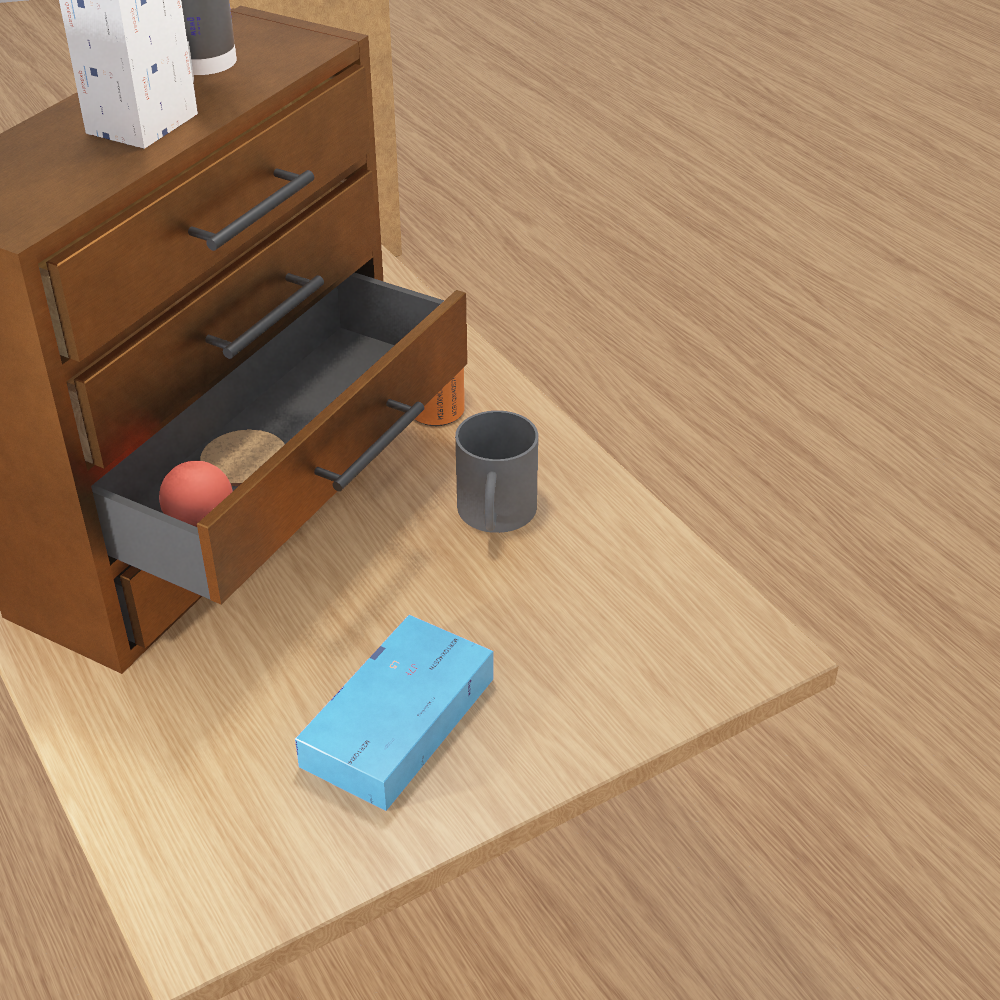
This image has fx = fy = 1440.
From the camera, how far is the coaster located at column 241, row 453? Give it in feet. Answer: The depth is 4.7 feet.
Say the depth of the box located at column 395, row 711. Give it in feet. Answer: 4.2 feet or so.
Quick one: depth of the spot at pixel column 839, row 458? Give it in feet. Answer: Around 8.9 feet.
Who's closer to the camera, the ball located at column 193, row 491 or the mug located at column 496, row 482? Answer: Pretty sure it's the ball.
What depth does the camera see the spot at pixel column 673, row 10 at? Give it in feet. Answer: Roughly 14.4 feet from the viewpoint.
